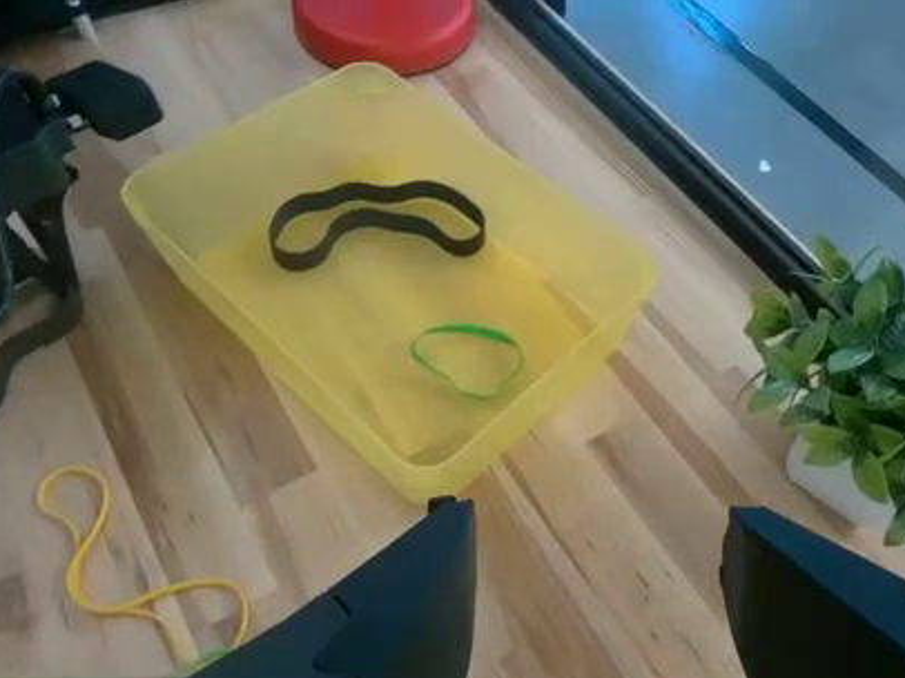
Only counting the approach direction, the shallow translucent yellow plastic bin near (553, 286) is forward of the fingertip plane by 368 millimeters.
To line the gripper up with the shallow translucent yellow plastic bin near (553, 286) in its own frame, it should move 2 millimeters to the left and 40 millimeters down.
